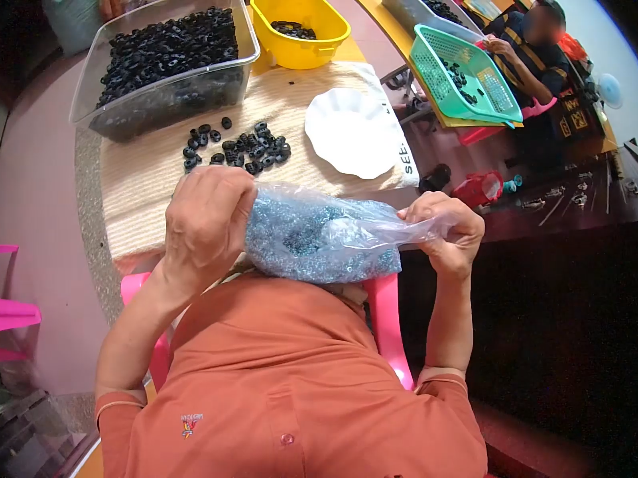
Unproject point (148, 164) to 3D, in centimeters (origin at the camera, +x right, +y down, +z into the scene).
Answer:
(-28.9, -13.0, 33.1)

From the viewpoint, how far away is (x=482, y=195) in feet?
3.036

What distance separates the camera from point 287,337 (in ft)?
0.834

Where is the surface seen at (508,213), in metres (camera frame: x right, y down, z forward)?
(1.077, -0.148, 1.076)

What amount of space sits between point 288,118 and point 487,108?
0.680 m

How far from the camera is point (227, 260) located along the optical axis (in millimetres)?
224

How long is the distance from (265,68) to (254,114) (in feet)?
0.400

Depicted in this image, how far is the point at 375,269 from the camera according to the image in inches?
14.62

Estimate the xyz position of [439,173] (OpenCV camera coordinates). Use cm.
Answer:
(58.7, -32.0, 105.8)

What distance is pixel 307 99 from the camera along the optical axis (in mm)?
421

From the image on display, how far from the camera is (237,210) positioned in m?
0.219

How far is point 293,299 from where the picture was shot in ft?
1.006

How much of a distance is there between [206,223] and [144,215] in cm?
24.3

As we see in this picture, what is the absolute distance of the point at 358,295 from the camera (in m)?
0.445

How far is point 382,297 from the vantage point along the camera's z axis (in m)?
0.436
